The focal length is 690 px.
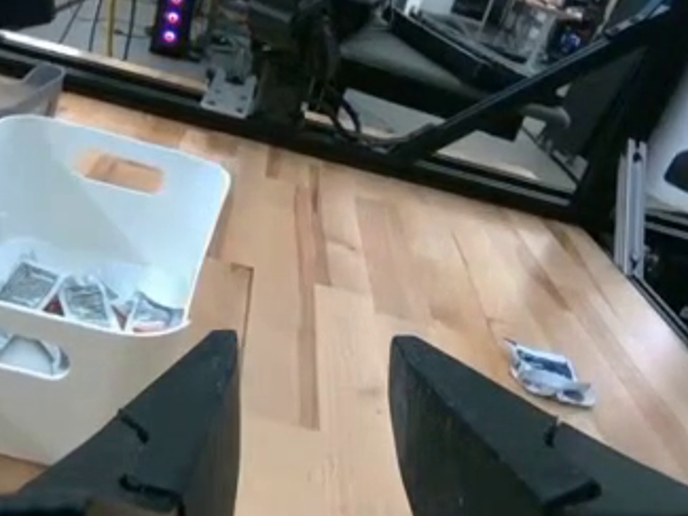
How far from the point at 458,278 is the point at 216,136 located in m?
0.30

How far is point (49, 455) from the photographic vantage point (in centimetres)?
30.0

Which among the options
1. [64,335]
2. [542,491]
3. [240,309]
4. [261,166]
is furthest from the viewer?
[261,166]

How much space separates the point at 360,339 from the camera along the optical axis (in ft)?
1.61

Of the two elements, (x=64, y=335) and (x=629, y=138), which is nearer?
(x=64, y=335)

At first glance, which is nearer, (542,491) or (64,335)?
(542,491)

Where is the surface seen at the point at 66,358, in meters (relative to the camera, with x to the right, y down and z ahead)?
(-0.124, 0.045, 0.294)

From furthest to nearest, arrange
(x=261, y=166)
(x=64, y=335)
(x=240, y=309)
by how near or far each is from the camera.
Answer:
(x=261, y=166) → (x=240, y=309) → (x=64, y=335)

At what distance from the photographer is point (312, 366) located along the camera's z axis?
44.5cm

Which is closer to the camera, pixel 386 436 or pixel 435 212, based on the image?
pixel 386 436

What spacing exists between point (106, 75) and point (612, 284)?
59.8cm

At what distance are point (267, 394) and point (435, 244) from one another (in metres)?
0.30

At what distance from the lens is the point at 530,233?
0.76 meters

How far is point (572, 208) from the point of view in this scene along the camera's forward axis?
2.784 ft

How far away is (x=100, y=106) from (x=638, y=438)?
0.59 meters

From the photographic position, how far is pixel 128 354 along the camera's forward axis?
0.27m

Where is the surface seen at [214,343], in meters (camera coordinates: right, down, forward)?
(-0.019, 0.013, 0.099)

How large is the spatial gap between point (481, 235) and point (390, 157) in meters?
0.14

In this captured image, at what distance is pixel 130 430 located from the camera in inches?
2.76

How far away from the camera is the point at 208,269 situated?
50.6 centimetres

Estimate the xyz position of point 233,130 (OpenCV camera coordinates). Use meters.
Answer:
(-0.123, -0.142, 0.750)

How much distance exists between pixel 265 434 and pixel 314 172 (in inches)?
15.14

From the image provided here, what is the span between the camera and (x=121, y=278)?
1.430 feet
